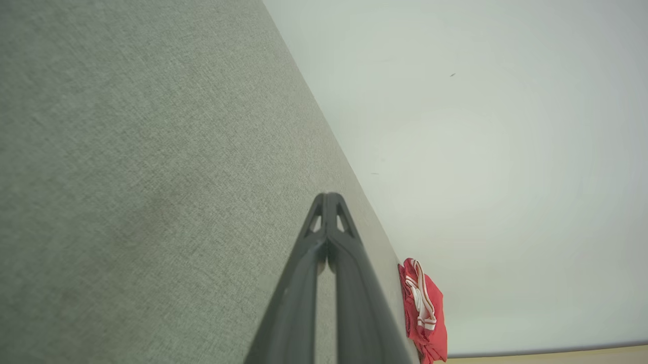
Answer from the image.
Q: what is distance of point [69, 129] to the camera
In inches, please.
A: About 4.1 in.
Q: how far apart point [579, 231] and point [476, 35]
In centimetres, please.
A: 64.2 cm or so.
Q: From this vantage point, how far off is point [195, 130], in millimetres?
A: About 159 mm from the camera.
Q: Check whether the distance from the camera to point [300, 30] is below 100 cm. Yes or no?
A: Yes.
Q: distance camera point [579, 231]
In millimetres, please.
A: The camera is 657 mm from point [579, 231].
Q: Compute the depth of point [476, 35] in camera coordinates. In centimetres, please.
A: Its depth is about 44.6 cm.
